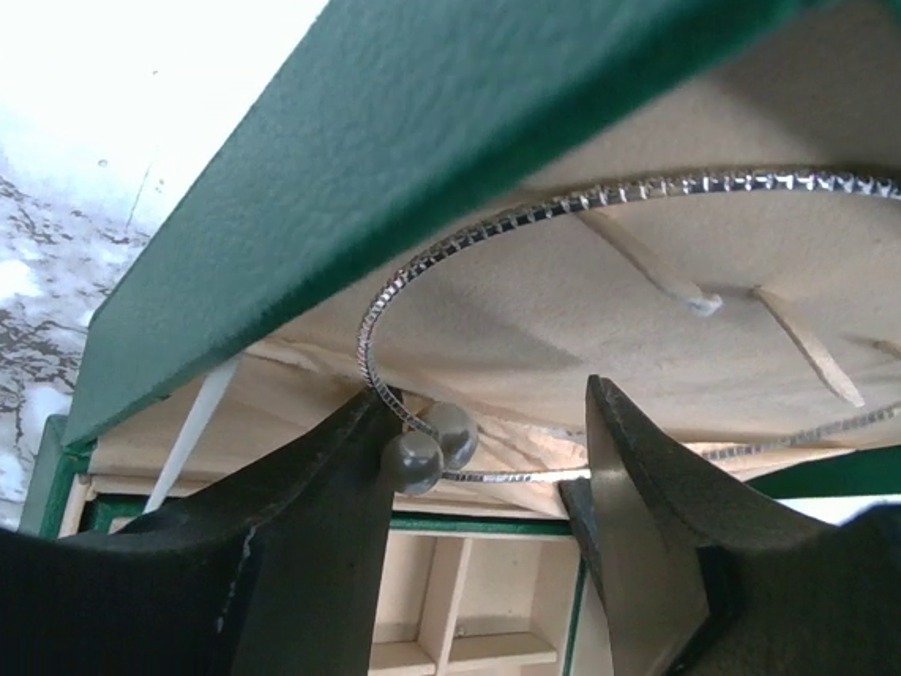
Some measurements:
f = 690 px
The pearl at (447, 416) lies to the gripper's left.
